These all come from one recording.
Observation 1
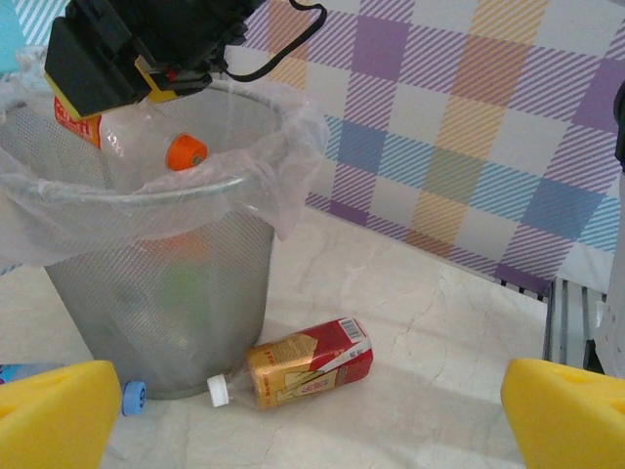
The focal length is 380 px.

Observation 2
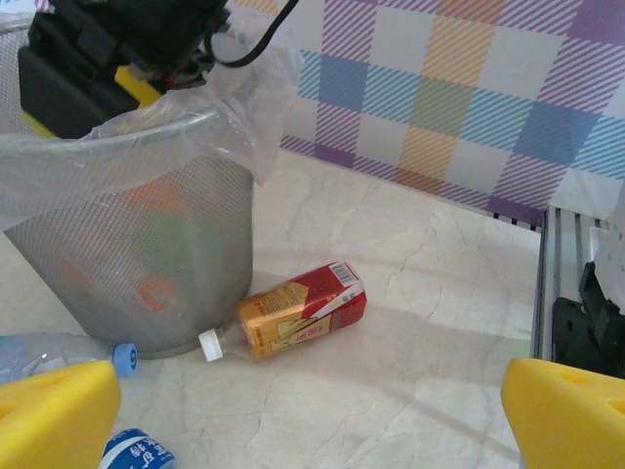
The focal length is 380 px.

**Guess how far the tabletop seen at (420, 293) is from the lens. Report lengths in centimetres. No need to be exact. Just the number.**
50

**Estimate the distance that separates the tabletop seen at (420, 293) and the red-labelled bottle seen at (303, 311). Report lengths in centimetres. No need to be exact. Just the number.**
18

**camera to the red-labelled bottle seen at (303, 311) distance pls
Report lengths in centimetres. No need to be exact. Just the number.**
40

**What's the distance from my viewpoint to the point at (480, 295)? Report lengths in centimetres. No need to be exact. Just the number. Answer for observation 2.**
50

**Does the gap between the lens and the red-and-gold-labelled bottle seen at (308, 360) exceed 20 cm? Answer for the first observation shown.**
Yes.

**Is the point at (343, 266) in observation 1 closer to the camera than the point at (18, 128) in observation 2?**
No.

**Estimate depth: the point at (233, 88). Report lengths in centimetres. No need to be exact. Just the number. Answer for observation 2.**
26

